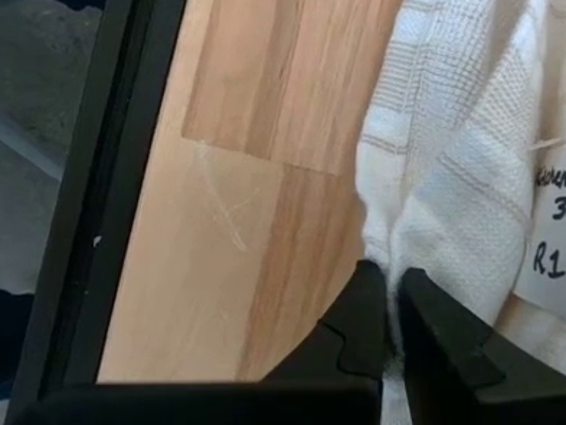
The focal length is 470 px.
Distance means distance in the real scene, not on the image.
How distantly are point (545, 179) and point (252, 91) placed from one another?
8.4 cm

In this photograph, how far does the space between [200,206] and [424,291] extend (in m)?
0.07

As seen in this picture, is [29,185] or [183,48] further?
[29,185]

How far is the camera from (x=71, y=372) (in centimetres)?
13.8

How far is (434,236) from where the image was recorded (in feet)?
0.38

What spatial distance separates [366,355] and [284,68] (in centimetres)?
9.5

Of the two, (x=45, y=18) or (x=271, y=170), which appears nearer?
(x=271, y=170)

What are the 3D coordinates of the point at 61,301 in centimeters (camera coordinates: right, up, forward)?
(-6.0, -2.4, 13.7)

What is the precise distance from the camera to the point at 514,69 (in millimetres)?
114

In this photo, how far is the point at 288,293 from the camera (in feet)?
0.45

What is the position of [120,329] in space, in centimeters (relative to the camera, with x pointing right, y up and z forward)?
(-4.4, -3.2, 13.7)

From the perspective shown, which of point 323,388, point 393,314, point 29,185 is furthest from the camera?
point 29,185

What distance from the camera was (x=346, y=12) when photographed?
0.14 meters

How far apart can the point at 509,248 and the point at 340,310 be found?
0.193 feet

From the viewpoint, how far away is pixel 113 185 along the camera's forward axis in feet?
0.45

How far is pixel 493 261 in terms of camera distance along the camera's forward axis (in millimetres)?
113

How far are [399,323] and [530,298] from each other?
0.139 ft

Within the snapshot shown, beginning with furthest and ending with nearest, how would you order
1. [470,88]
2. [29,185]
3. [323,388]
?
[29,185], [470,88], [323,388]

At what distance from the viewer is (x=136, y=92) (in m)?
0.14

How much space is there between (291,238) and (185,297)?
34 mm

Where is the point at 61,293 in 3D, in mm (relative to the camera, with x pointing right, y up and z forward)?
(-60, -22, 136)

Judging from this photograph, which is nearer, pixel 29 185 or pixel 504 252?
pixel 504 252

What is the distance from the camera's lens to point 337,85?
0.14 m
